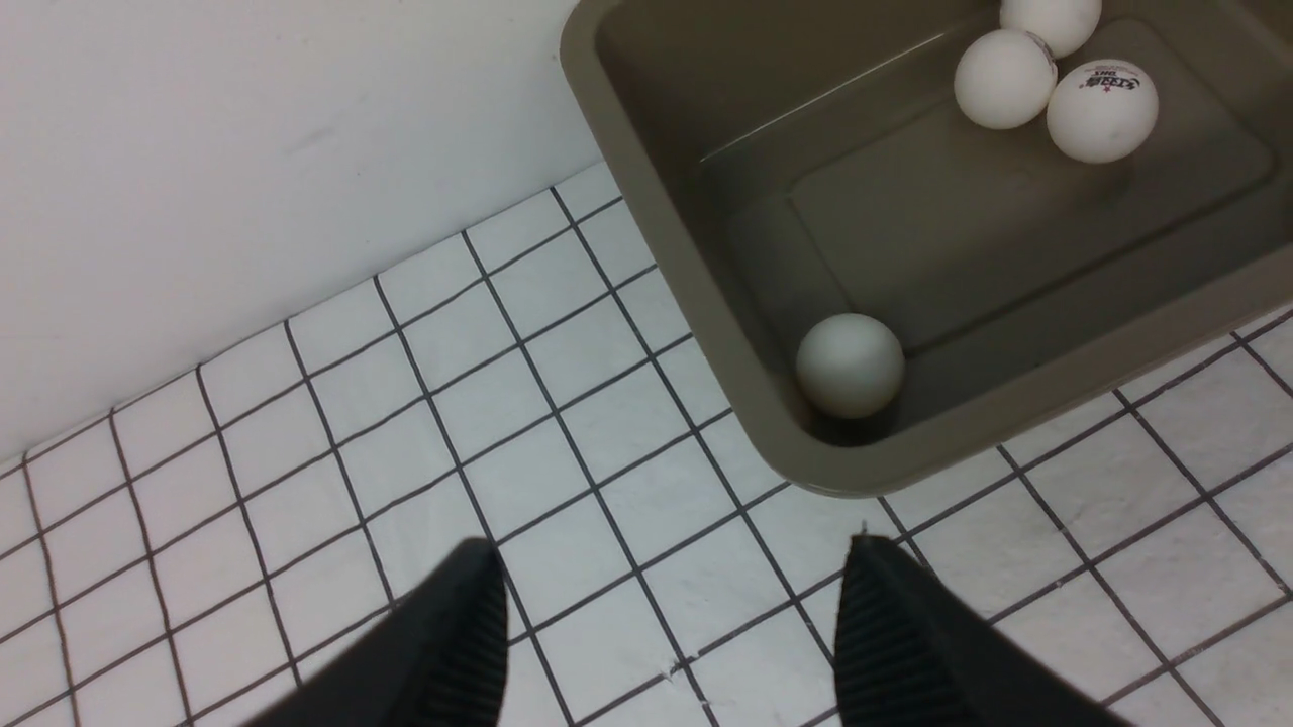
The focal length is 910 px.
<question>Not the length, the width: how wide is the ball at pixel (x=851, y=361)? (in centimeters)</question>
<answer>4.1 centimetres</answer>
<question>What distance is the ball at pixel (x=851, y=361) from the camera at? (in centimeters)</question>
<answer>34.8 centimetres</answer>
